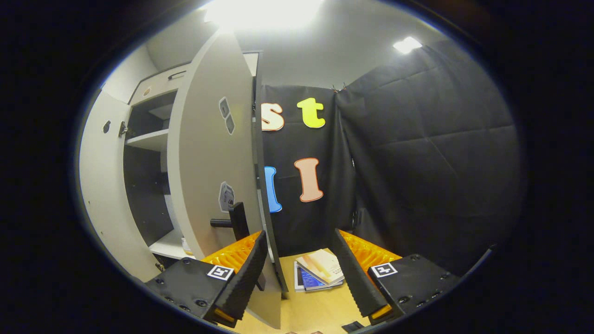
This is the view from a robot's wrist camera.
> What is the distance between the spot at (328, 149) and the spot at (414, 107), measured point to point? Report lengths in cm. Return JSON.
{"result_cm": 62}
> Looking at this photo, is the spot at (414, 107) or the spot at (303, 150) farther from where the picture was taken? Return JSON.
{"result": "spot at (303, 150)"}
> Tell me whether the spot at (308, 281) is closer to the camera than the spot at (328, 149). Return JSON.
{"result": true}
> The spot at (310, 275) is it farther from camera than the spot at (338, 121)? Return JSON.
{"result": false}
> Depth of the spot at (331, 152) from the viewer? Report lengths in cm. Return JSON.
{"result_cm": 97}
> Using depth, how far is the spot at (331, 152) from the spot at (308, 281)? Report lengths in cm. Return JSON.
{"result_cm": 86}
